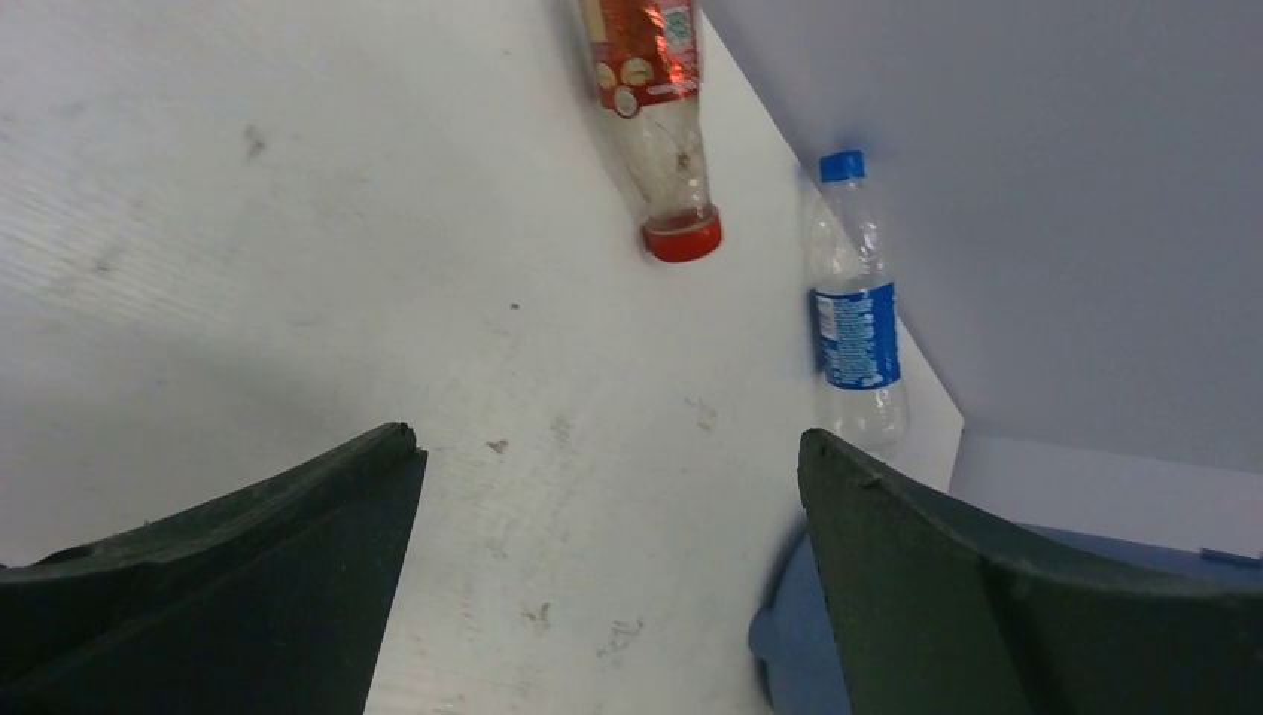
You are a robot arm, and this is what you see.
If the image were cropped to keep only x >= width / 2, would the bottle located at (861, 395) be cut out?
No.
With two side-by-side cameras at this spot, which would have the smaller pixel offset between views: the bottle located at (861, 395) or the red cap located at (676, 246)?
The bottle.
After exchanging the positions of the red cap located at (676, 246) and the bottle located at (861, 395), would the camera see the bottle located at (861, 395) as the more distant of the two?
No.
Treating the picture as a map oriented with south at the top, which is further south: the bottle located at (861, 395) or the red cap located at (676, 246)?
The red cap.
